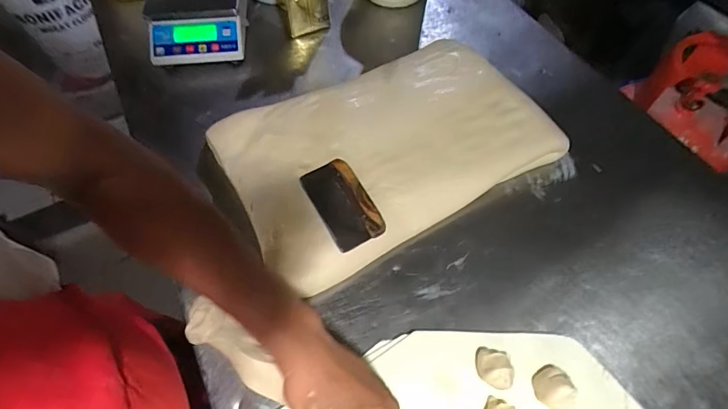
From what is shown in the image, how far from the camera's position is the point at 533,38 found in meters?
0.86

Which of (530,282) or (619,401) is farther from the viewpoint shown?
(530,282)

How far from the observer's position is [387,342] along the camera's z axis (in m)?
0.53

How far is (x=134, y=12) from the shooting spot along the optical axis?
3.045ft

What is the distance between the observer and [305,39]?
34.30 inches

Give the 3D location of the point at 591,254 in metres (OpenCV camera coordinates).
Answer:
(0.346, 0.076, 0.618)

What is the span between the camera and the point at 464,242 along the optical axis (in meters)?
0.62

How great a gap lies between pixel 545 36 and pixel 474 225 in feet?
1.59

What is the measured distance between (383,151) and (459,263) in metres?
0.21

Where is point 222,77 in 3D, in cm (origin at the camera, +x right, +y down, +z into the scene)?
(-28.4, -25.4, 81.4)

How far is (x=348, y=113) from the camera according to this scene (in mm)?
703

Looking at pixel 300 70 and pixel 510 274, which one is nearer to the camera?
pixel 510 274

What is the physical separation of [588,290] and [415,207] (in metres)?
0.27

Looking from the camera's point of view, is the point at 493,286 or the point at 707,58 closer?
the point at 493,286

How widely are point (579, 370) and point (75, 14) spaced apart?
84.66 inches

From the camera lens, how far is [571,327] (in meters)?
0.55

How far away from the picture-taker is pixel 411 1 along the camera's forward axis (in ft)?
3.08

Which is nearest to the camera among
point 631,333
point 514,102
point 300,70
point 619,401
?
point 619,401

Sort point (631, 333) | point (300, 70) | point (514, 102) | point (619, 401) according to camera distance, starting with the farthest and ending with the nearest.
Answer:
point (300, 70), point (514, 102), point (631, 333), point (619, 401)

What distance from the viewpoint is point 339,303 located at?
574 millimetres

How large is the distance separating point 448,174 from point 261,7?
25.58 inches

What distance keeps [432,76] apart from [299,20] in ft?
1.10

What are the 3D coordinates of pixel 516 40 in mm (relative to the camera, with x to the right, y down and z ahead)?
(326, -350, 869)
